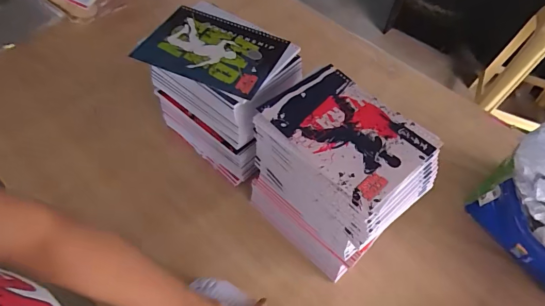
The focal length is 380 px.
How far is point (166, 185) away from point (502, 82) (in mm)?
2100

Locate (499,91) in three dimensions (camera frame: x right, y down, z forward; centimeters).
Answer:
(124.7, -33.8, 206.3)

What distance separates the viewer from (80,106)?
850mm

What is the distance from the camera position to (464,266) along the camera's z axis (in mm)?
637

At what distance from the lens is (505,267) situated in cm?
66.2

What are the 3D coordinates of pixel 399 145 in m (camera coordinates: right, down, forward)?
(0.161, -0.010, 0.477)

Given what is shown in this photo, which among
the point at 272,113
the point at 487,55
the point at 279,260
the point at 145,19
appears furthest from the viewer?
the point at 487,55

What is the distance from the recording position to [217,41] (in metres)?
0.587

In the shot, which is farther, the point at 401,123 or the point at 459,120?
the point at 459,120

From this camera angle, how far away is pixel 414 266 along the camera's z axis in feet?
2.067

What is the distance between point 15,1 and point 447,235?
1.226 metres

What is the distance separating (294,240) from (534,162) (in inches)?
13.86

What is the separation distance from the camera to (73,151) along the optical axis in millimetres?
760

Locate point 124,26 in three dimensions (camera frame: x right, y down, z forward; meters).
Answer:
(-0.407, -0.351, 1.036)

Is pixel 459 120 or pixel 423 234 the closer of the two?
pixel 423 234

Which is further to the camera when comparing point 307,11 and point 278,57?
point 307,11

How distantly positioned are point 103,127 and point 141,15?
41.9cm

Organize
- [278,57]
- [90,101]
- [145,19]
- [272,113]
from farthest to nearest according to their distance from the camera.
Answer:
1. [145,19]
2. [90,101]
3. [278,57]
4. [272,113]

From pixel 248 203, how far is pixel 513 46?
7.090 ft

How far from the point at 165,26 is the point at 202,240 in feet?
1.195

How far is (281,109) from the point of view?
0.499 metres

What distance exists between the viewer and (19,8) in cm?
104.1

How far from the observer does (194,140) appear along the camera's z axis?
72.0cm
